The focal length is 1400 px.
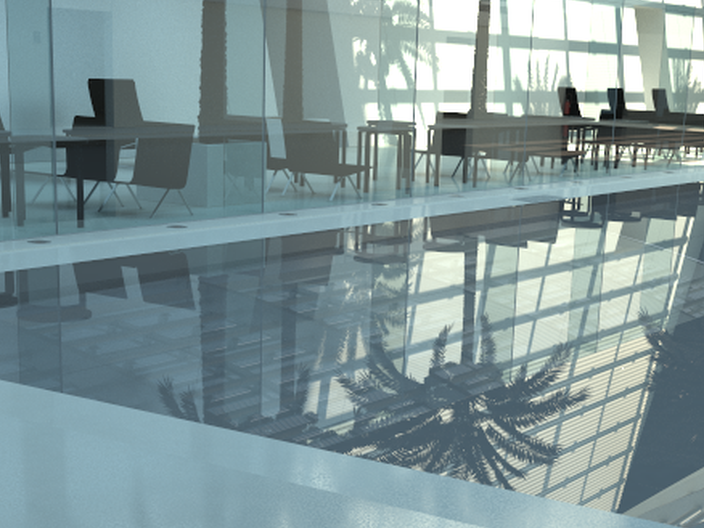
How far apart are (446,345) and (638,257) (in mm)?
4817

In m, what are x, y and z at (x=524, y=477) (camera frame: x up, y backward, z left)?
(-0.87, -5.65, -0.71)

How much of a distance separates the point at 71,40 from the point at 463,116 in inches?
262

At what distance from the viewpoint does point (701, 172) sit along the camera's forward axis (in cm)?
2361

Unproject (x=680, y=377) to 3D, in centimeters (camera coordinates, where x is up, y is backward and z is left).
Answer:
(-63, -766, -182)

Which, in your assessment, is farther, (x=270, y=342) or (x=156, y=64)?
(x=156, y=64)

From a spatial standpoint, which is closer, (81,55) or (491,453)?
(491,453)

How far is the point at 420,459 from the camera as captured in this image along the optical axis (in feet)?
19.3

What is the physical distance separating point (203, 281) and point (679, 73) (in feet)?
48.6

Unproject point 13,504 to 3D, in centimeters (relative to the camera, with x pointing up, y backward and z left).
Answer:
(-86, -498, 120)

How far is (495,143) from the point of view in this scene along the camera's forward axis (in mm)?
18530

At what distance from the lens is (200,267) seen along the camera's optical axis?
1113 cm

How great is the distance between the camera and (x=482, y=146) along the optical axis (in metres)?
18.3

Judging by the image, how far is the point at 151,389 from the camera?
6996mm

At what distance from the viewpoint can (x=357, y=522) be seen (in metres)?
4.88

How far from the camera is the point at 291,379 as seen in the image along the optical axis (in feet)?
24.0

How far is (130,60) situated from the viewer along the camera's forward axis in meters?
12.9

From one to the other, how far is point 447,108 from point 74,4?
6226 mm

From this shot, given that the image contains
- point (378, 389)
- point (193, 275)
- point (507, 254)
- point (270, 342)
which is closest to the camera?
point (378, 389)

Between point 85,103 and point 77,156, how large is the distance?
46 centimetres

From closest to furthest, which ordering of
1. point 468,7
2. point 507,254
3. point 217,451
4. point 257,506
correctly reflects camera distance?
point 257,506 < point 217,451 < point 507,254 < point 468,7

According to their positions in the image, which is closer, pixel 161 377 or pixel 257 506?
pixel 257 506

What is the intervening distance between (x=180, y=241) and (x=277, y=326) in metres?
3.93
